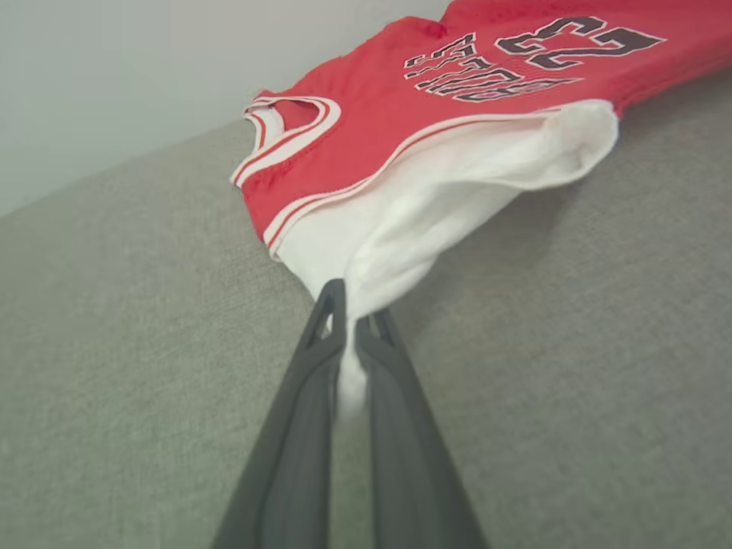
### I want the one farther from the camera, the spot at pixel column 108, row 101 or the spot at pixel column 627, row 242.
The spot at pixel column 108, row 101.

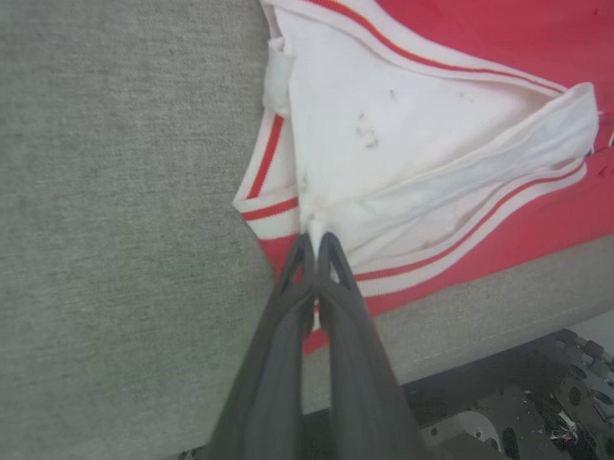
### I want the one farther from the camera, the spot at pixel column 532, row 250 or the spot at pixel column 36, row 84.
The spot at pixel column 532, row 250.

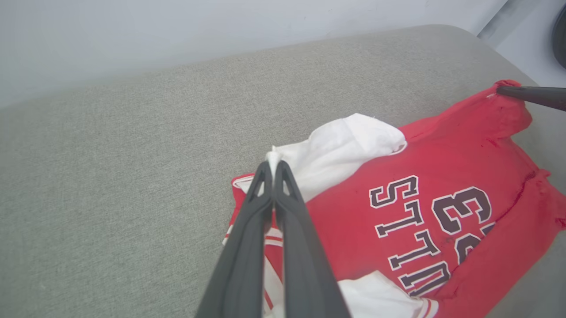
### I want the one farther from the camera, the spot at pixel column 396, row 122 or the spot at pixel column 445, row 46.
The spot at pixel column 445, row 46.

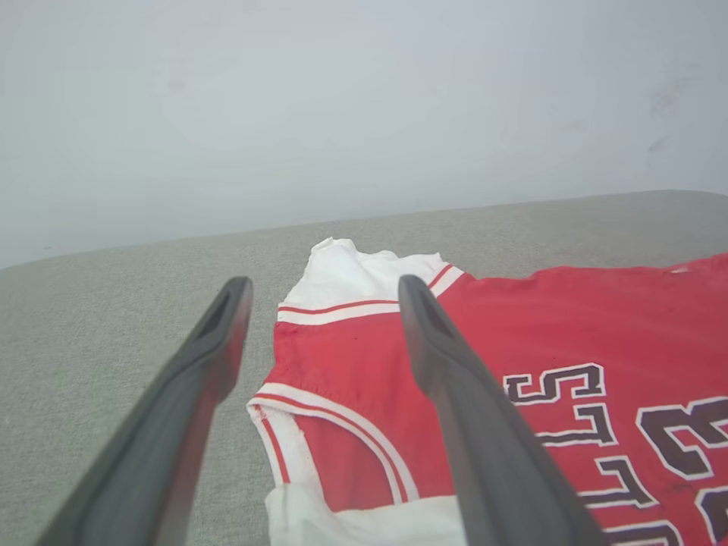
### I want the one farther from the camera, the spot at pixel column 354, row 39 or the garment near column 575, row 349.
The spot at pixel column 354, row 39.

